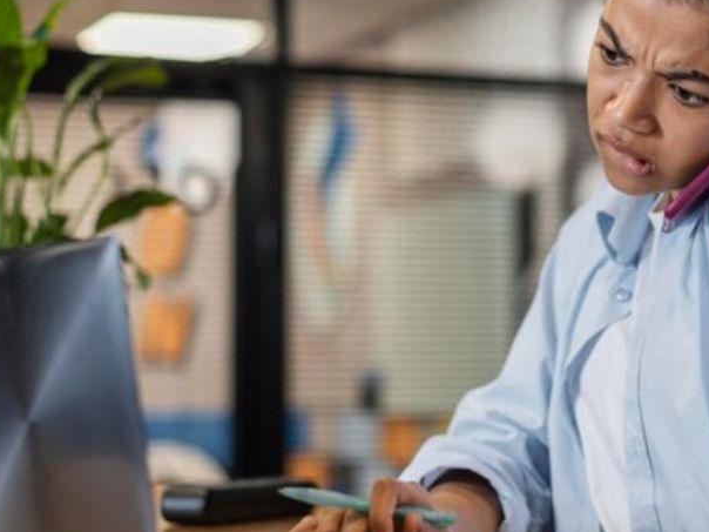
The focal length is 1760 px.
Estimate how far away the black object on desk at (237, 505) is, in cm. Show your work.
Edge pixels: (160, 495), (314, 483)
Physical size: about 17.3 cm
Size in the image = sqrt((314 - 160)^2 + (495 - 483)^2) = 154 px
Depth = focal length * physical size / size in the image = 1760 * 17.3 / 154 = 197.7 cm
